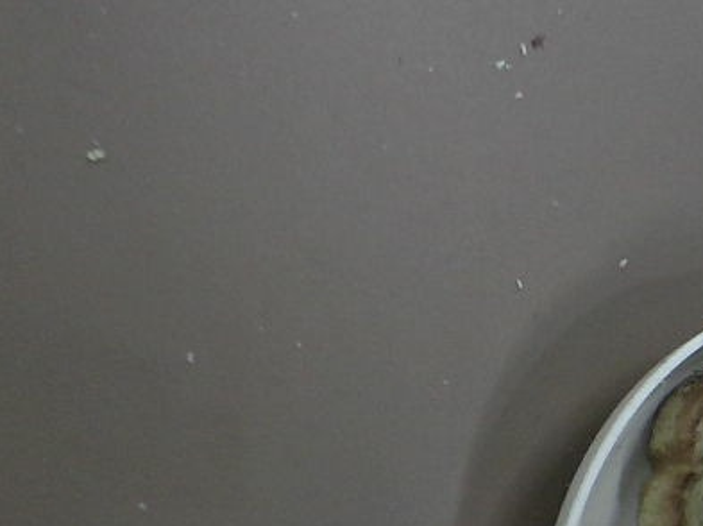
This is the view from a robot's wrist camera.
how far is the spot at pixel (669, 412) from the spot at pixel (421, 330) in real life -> Measured point to point, the spot at pixel (421, 330) and the spot at pixel (669, 412) are 3.2 in apart.
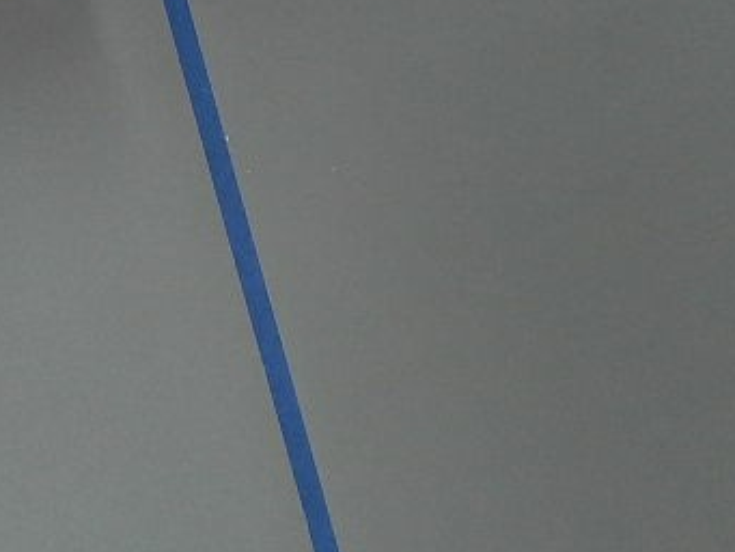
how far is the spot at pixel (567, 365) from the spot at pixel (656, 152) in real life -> Measured point to point, the spot at pixel (656, 152) and the spot at pixel (567, 365) are 3.8 in apart.
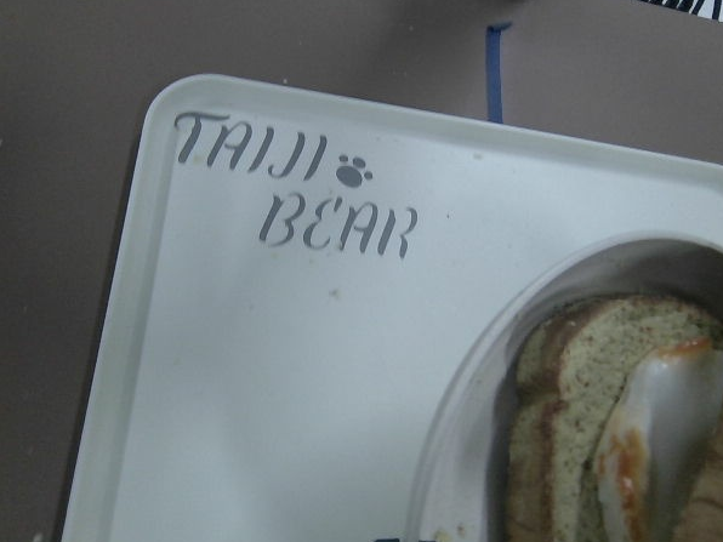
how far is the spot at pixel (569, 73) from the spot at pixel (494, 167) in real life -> Measured point to point, the spot at pixel (494, 167) and the spot at pixel (569, 73) are 4.0 in apart.
